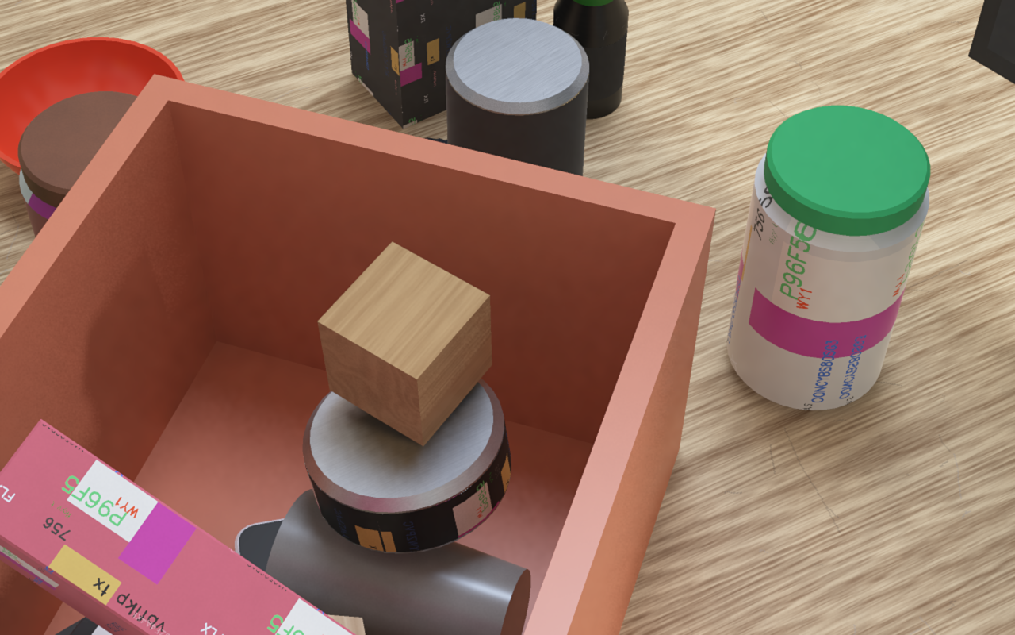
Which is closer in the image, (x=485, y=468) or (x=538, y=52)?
(x=485, y=468)

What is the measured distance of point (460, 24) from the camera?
0.919 metres

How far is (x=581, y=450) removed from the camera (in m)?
0.796

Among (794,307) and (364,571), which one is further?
(794,307)

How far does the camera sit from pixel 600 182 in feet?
2.235

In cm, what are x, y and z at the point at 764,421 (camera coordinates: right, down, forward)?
(13.0, 5.3, 81.2)

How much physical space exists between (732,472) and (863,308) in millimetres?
106

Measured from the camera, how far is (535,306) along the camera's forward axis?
0.735 meters

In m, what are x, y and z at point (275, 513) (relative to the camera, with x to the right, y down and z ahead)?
(-0.111, 0.094, 0.770)

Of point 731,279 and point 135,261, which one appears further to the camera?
point 731,279

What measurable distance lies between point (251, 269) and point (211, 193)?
0.050m

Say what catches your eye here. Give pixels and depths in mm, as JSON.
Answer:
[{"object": "jar", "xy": [826, 255], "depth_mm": 725}, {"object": "can", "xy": [407, 476], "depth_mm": 646}]

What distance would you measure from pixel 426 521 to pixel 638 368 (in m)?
0.108

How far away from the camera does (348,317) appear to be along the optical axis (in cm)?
63.5

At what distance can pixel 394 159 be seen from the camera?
2.273ft

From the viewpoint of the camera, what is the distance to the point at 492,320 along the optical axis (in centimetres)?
75.2

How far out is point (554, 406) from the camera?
78.5 cm

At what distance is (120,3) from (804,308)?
1.674 ft
